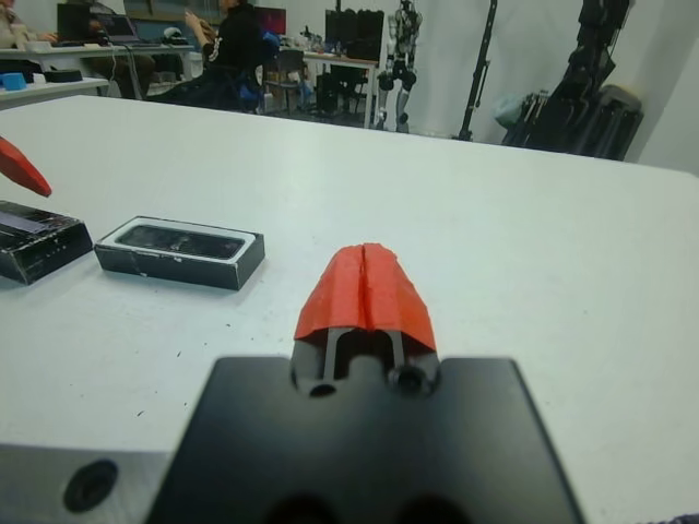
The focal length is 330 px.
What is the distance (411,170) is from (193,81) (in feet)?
7.76

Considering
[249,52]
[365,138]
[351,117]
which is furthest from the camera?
[351,117]

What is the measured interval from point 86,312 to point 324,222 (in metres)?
0.20

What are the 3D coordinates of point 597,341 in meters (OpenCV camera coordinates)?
(0.160, 0.039, 0.219)

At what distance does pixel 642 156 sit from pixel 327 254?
290.1 cm

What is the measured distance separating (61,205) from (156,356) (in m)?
0.24

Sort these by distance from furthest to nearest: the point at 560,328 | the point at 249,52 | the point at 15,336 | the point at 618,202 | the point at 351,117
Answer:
the point at 351,117 > the point at 249,52 > the point at 618,202 > the point at 560,328 > the point at 15,336

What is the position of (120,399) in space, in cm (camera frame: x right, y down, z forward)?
(-11.6, 5.6, 15.6)

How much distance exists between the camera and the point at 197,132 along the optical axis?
0.54 m

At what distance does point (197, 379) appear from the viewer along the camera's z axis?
0.17 meters

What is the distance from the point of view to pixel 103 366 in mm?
170

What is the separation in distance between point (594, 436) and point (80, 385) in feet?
0.85

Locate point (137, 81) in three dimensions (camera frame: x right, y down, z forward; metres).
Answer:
(-1.749, -1.581, 2.520)

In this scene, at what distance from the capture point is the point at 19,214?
9.34 inches

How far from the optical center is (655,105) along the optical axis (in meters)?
2.14

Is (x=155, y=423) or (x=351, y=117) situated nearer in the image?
(x=155, y=423)

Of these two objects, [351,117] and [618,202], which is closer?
[618,202]

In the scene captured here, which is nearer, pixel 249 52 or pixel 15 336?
pixel 15 336

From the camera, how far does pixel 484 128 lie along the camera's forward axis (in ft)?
10.24

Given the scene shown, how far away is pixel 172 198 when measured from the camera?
33.6 centimetres

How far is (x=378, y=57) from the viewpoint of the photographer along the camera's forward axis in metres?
2.89

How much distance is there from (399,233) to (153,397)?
0.24 meters

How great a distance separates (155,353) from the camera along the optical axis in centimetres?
18.0
